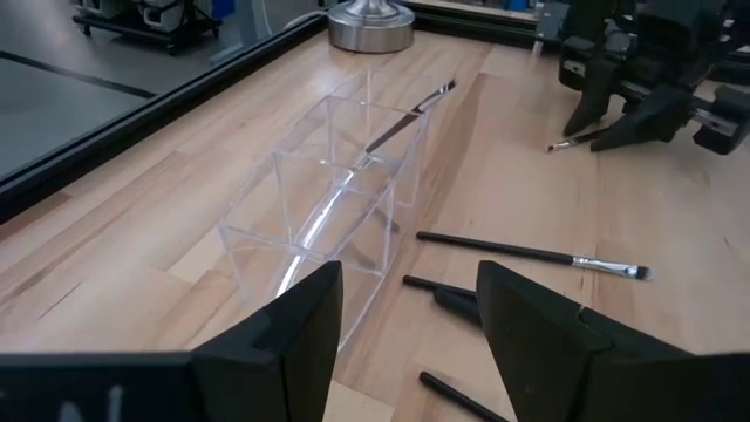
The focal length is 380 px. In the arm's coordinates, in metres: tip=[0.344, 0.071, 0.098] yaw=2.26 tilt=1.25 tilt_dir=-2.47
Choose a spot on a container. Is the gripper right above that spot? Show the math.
Container: pixel (340, 192)
Going straight down, the gripper lands: below the picture
Offset right in the picture: about -0.035 m
Offset up in the picture: about 0.164 m
Picture right, in the arm's axes = (cos(yaw), sin(yaw)) = (cos(2.26), sin(2.26)) = (-0.636, 0.772)
Picture up, in the arm's axes = (-sin(yaw), cos(yaw)) = (-0.772, -0.636)
Move = offset right * picture right + offset up * picture up = -0.035 * (-0.636, 0.772) + 0.164 * (-0.772, -0.636) = (-0.104, -0.131) m
Target = tip + move = (0.344, 0.071) + (-0.104, -0.131) = (0.240, -0.060) m
Length of the move = sqrt((-0.104)^2 + (-0.131)^2) = 0.167 m
Lined up (within 0.02 m)? 0.167 >= 0.02, so no
